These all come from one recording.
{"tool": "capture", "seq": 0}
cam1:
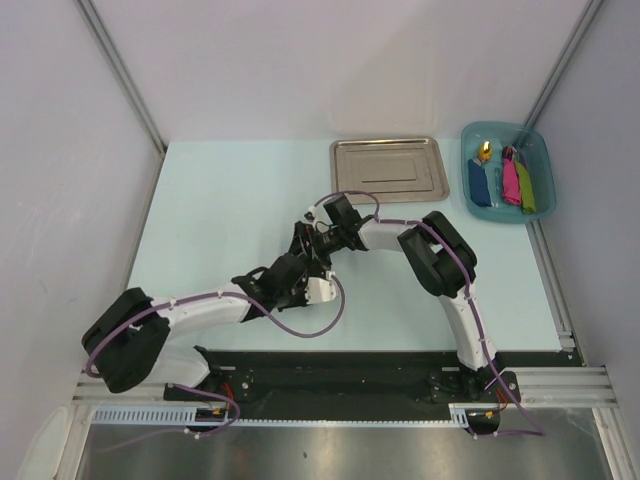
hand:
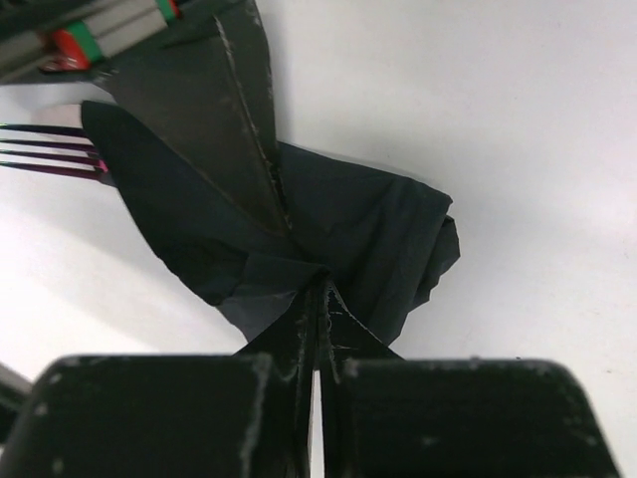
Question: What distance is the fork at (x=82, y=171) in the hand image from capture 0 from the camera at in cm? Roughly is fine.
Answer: The fork at (x=82, y=171) in the hand image from capture 0 sits about 20 centimeters away.

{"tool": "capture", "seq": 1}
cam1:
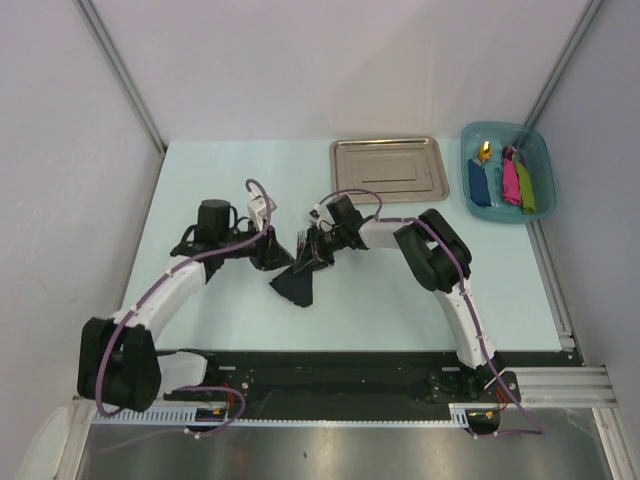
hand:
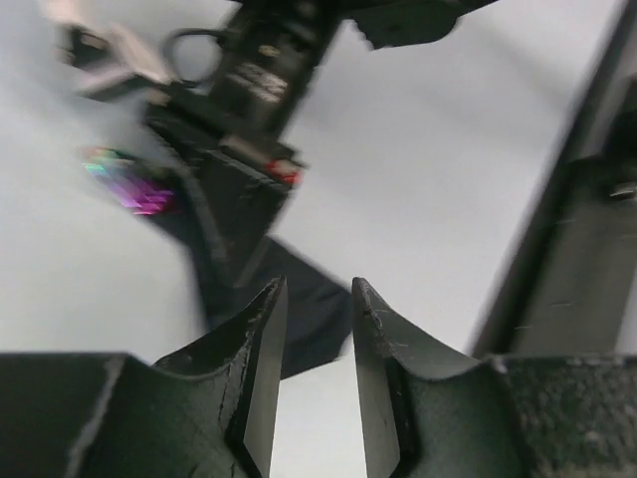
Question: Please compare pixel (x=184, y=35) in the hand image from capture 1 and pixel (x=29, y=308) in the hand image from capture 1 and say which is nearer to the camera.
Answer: It's pixel (x=29, y=308) in the hand image from capture 1.

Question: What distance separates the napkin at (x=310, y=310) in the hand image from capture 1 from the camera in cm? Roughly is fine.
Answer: Roughly 30 centimeters from the viewpoint.

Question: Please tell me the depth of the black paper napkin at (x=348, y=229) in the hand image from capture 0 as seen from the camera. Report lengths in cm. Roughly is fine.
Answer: 14 centimeters from the camera.

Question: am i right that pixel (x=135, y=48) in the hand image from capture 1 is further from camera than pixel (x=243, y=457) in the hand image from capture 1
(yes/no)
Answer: yes

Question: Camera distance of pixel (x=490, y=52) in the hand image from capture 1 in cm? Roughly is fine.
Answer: Roughly 44 centimeters.

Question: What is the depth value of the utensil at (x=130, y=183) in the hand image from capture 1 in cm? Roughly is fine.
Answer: About 27 centimeters.

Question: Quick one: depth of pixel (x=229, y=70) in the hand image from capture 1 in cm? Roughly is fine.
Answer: Looks like 22 centimeters.

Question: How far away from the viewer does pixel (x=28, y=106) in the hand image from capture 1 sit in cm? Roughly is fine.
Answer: Roughly 26 centimeters from the viewpoint.

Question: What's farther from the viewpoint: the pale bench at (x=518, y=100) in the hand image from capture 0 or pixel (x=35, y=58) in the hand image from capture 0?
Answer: The pale bench at (x=518, y=100) in the hand image from capture 0 sits farther back.

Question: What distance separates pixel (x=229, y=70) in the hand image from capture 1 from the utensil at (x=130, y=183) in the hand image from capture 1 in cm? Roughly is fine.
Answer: Around 11 centimeters.

